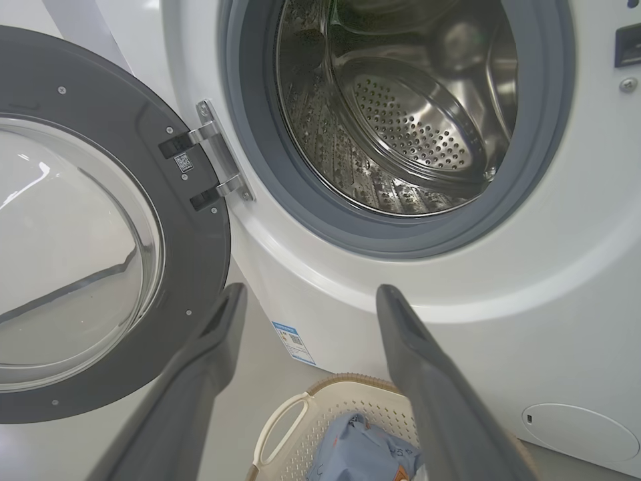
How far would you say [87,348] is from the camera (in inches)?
15.53

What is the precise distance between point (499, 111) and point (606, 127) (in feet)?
1.22

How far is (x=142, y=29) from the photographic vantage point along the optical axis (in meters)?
0.38

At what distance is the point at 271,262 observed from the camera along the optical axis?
0.50 meters

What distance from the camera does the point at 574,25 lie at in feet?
0.68

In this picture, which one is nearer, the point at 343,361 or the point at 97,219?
the point at 97,219

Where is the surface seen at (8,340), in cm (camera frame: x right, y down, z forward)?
(-37.7, 11.9, 35.9)

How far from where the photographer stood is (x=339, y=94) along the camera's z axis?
27.46 inches

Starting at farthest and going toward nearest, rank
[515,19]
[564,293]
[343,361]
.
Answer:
[343,361], [564,293], [515,19]

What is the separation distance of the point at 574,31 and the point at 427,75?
1.355 feet

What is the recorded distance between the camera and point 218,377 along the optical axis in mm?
78

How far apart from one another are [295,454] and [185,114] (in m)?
0.47

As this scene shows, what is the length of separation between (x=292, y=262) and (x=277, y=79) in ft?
0.79

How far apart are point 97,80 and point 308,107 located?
1.194 ft

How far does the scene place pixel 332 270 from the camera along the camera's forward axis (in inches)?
18.07

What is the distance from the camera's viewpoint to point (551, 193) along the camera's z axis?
262 mm

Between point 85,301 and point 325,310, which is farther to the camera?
point 325,310

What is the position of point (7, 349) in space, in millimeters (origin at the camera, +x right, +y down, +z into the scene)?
(-382, 132, 361)

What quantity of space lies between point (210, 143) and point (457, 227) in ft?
1.02

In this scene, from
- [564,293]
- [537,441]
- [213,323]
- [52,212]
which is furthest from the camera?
[537,441]

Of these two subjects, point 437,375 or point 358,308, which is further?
point 358,308

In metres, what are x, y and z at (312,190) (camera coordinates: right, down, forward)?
(-0.012, -0.068, 0.460)

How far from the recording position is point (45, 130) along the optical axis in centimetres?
32.8
